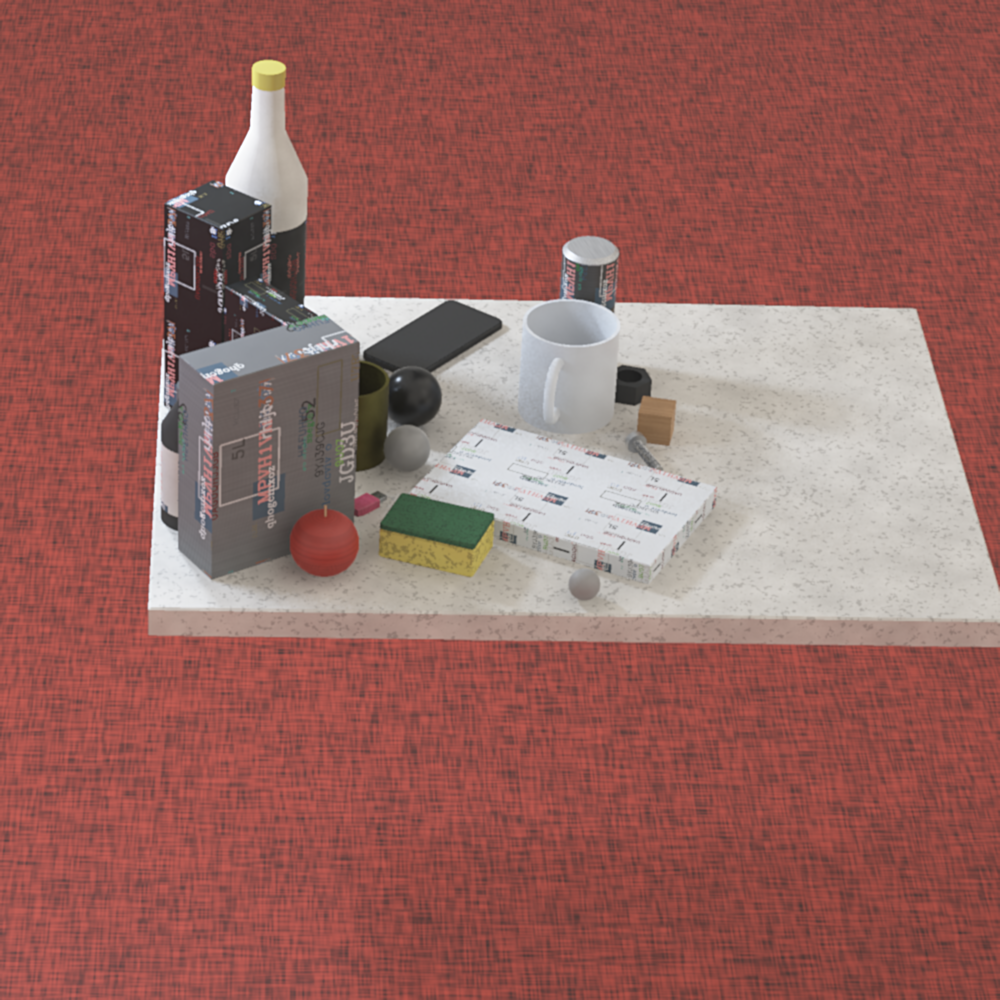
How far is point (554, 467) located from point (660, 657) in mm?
928

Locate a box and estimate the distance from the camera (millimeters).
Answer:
[571,499], 3327 millimeters

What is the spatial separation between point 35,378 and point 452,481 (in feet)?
4.916

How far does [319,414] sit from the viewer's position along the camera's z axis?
3206 mm

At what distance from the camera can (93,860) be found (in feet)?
12.771

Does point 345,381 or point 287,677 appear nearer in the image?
point 345,381

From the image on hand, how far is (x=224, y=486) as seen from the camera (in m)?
3.181

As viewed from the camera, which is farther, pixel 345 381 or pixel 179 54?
pixel 179 54

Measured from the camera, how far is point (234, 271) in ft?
11.016

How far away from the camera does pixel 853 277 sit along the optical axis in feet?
16.640

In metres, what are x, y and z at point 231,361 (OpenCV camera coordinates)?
(-0.228, -0.118, 3.153)

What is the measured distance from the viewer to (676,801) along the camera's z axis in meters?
4.032

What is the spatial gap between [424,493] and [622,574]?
0.200 m

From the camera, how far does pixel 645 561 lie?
3247mm

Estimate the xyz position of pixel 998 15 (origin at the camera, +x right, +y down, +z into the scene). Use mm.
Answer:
(783, -761, 5833)

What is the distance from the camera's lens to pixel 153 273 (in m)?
4.982

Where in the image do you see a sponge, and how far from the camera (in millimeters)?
(436, 534), 3239 millimeters

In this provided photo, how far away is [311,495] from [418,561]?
0.362 ft

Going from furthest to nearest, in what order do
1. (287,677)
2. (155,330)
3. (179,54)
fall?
(179,54) > (155,330) > (287,677)
